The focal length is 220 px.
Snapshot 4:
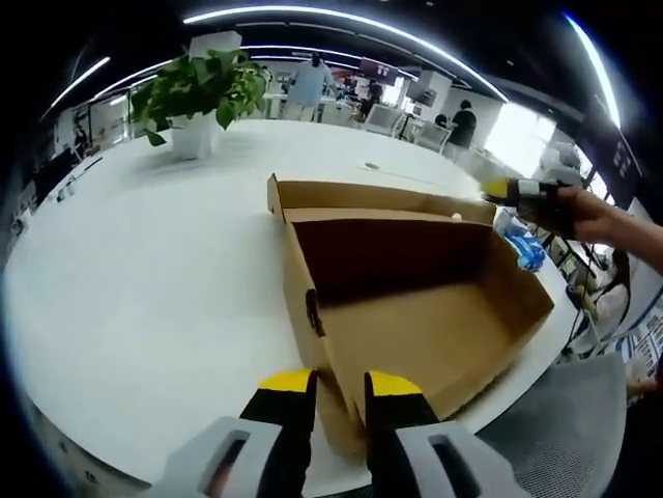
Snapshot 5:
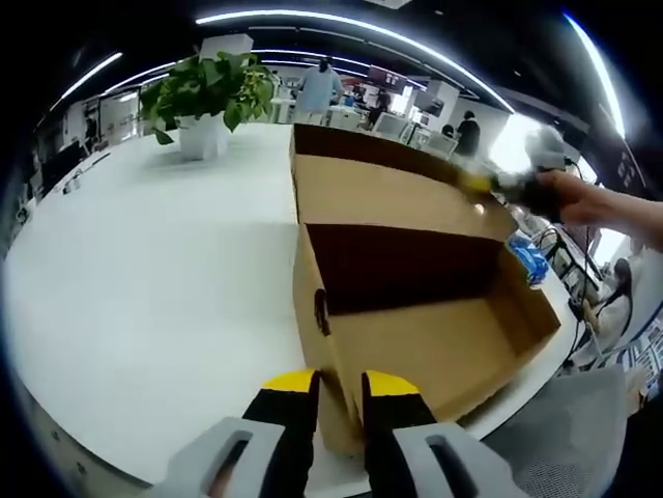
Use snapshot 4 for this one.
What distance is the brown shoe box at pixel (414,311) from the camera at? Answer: around 8.6 inches
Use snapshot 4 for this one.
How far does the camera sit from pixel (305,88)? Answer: around 72.4 inches
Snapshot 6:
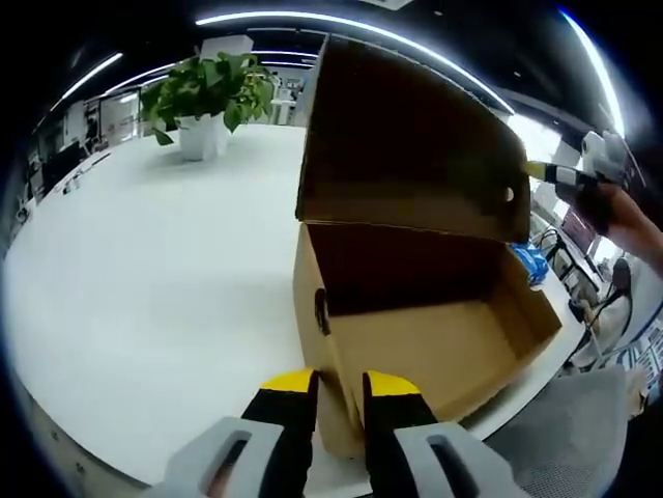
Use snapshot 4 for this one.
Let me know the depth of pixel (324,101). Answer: around 88.2 inches
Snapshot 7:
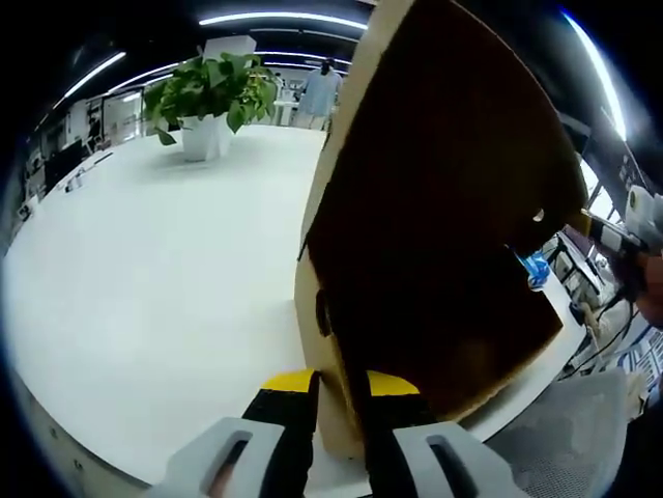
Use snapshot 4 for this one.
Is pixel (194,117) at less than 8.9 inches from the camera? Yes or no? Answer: no
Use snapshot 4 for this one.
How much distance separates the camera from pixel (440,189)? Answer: around 22.5 inches
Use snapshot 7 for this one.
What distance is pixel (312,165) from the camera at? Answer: around 19.7 inches
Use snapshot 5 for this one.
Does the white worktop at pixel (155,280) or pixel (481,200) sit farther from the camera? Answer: pixel (481,200)
